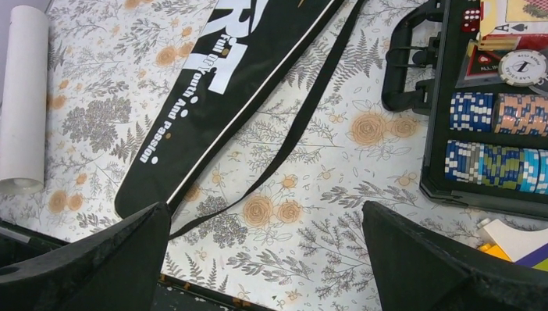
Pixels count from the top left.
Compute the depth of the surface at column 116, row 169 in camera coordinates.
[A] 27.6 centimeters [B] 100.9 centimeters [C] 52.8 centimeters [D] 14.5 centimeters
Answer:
[C]
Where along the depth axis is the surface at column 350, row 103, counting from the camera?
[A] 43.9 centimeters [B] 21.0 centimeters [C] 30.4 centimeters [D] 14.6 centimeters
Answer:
[A]
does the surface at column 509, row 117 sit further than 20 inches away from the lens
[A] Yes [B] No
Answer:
[B]
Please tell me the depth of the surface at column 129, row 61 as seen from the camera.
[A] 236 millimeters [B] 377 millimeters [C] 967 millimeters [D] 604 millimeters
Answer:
[D]
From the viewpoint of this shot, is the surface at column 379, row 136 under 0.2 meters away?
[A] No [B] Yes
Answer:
[A]
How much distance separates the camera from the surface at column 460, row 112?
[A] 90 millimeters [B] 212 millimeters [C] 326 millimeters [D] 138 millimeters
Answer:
[C]
